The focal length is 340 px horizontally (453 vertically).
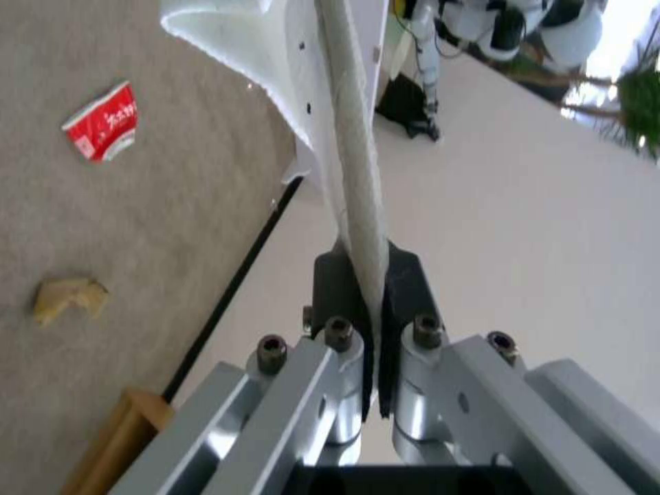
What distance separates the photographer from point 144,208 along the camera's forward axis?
1024mm

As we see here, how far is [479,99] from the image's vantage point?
2.159 meters

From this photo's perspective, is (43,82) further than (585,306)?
No

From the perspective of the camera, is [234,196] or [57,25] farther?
[234,196]

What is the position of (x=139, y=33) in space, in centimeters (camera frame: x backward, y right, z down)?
(-79.2, -45.1, -38.2)

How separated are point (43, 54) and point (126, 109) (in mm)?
180

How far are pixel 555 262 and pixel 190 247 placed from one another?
71.82 inches

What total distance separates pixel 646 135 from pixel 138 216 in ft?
9.212

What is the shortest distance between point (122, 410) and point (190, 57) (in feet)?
3.330

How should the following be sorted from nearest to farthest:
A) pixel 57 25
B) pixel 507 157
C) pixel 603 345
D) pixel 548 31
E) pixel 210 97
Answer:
pixel 57 25 → pixel 210 97 → pixel 548 31 → pixel 603 345 → pixel 507 157

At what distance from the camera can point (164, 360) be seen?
146.8 cm

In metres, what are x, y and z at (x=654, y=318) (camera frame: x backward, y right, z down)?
(-1.691, 1.654, 0.272)

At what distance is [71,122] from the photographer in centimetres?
72.9

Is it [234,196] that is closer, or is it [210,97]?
[210,97]

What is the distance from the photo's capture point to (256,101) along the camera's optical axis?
51.72 inches

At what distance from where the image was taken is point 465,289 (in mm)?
1736

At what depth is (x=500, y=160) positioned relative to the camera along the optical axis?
6.552 feet

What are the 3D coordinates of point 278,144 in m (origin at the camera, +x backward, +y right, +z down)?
(-1.597, -0.244, -0.367)

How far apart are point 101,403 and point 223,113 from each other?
2.942 feet

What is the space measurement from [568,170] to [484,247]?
0.693 metres

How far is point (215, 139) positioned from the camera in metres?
1.187

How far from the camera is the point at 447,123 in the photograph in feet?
6.873

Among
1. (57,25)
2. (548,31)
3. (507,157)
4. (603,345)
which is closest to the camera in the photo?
(57,25)
